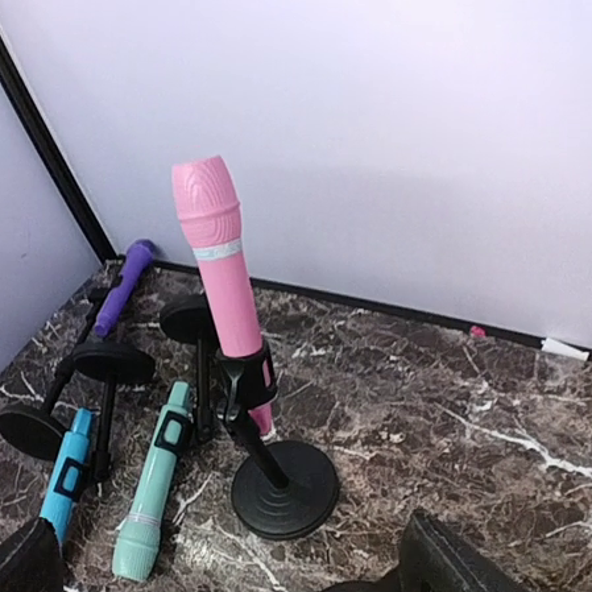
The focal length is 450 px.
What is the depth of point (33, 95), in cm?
70.3
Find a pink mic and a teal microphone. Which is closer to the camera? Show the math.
Pink mic: pixel (203, 185), depth ~ 29.1 cm
Teal microphone: pixel (139, 543), depth ~ 40.8 cm
Depths: 29.1 < 40.8
Closer to the camera: pink mic
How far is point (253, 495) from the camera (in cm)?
43.5
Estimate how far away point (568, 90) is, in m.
0.283
